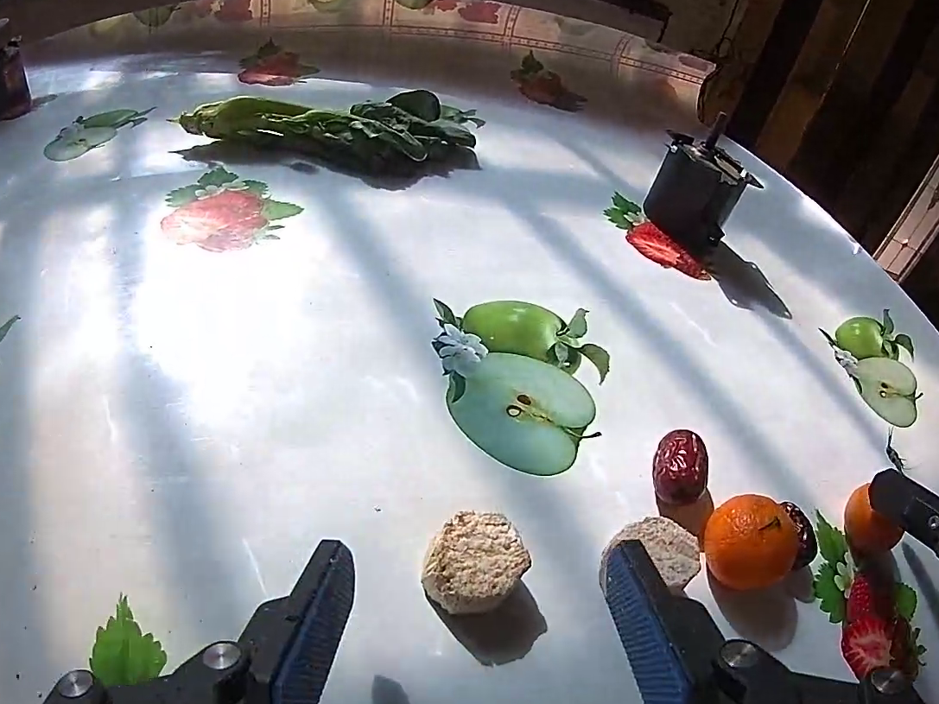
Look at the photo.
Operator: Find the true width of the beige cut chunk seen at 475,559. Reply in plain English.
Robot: I'd estimate 2.5cm.
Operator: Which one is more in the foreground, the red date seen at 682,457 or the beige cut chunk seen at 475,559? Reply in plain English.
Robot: Closer: the beige cut chunk
